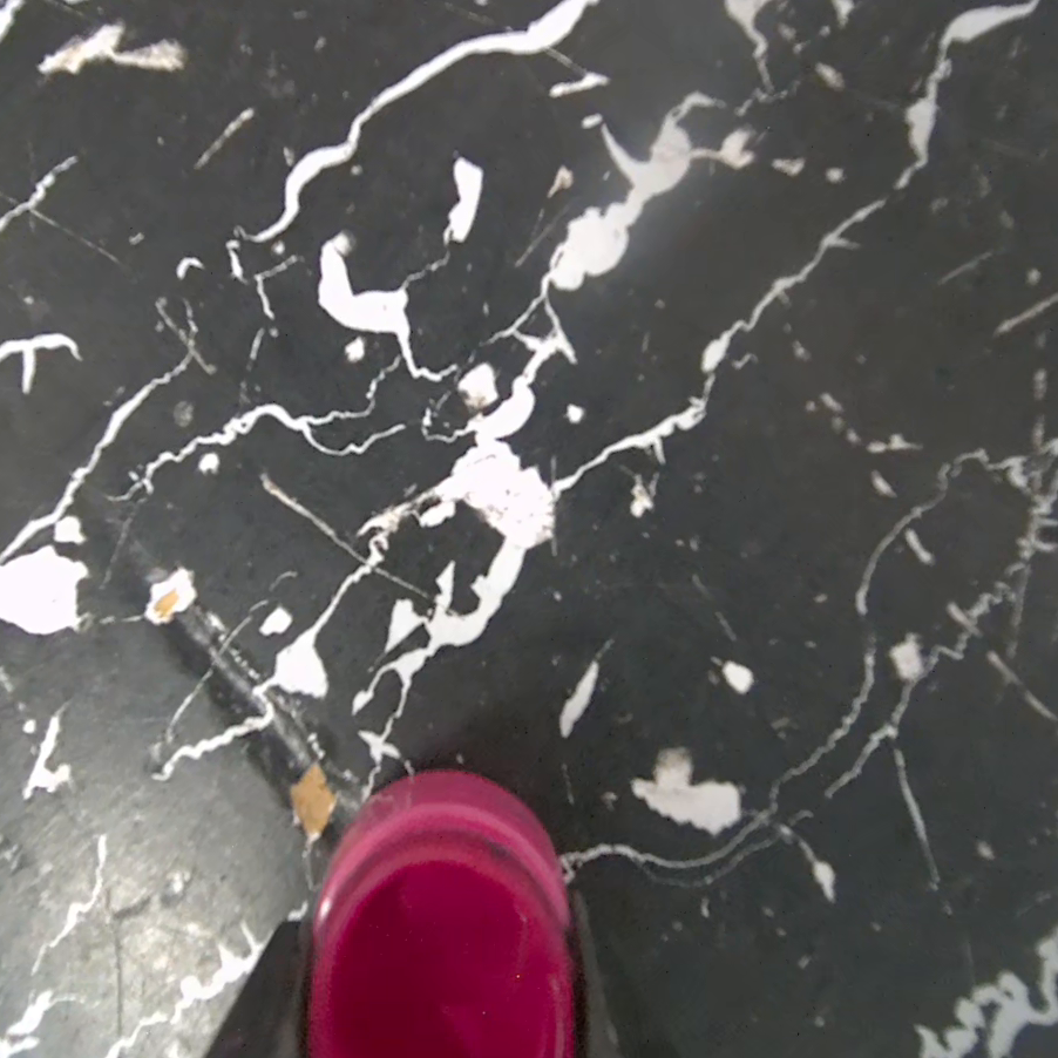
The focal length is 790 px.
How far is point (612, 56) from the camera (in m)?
0.112
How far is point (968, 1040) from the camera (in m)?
0.107
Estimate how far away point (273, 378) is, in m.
0.111
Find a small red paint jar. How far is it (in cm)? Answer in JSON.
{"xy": [439, 951], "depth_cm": 8.4}
